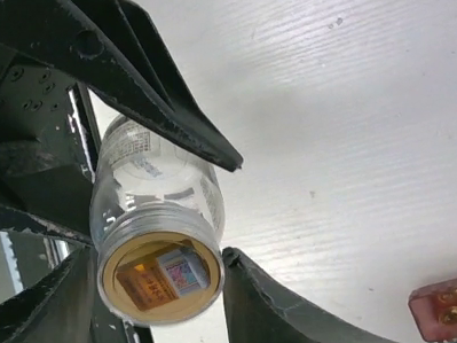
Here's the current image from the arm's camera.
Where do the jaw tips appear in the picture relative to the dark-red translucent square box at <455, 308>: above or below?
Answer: above
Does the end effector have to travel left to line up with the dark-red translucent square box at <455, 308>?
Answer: no
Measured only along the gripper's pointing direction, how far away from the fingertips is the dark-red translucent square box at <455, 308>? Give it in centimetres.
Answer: 2.6 cm
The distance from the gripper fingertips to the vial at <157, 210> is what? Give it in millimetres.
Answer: 20 mm
